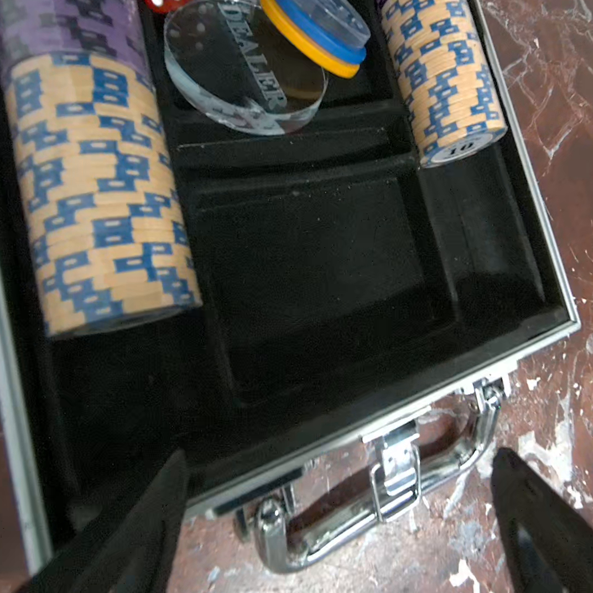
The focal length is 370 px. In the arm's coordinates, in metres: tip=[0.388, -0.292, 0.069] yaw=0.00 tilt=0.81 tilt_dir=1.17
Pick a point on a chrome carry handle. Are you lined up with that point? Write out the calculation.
Chrome carry handle: at (269, 533)
Spot straight below the gripper: (314, 454)
Gap right in the picture ≈ -0.007 m
Gap up in the picture ≈ -0.026 m
Picture right, in the arm's axes = (cos(yaw), sin(yaw)) = (cos(0.00), sin(0.00)) = (1.000, 0.000)
Picture up, in the arm's axes = (-sin(yaw), cos(yaw)) = (0.000, 1.000)
Move = gap right × picture right + gap up × picture up = -0.007 × (1.000, 0.000) + (-0.026) × (0.000, 1.000) = (-0.007, -0.026) m
Goal = tip + move = (0.388, -0.292) + (-0.007, -0.026) = (0.381, -0.318) m
Length of the move = √((-0.007)² + (-0.026)²) = 0.027 m
Lined up (within 0.02 m)? 0.027 ≥ 0.02, so no
